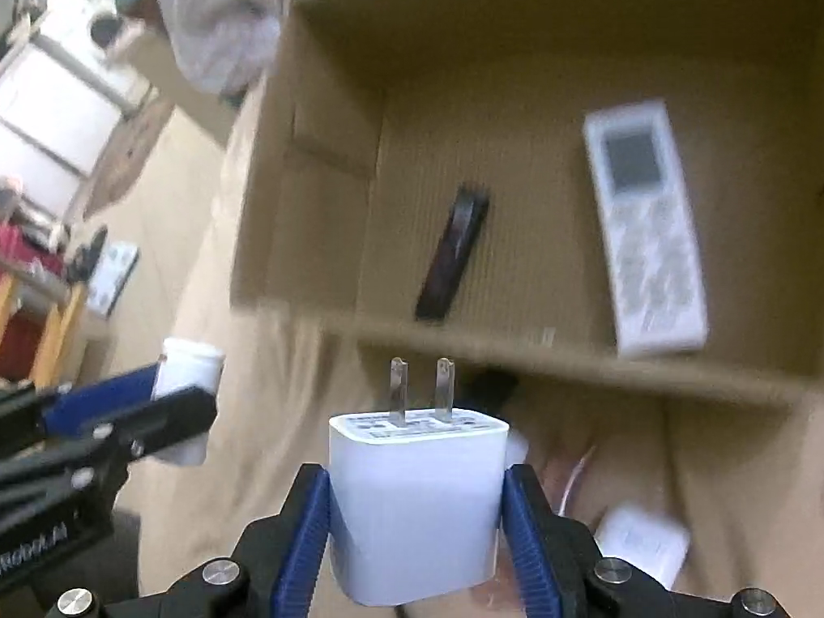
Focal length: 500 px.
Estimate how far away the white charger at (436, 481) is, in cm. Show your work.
Real size ≈ 3.9 cm
Edge pixels: (331, 481), (501, 481)
Apparent size = 501 - 331 = 170 px
Distance = focal length · real size / apparent size = 500 · 3.9 / 170 = 11.5 cm
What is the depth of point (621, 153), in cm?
21.9
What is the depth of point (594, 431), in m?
0.226
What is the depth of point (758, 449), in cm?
18.7
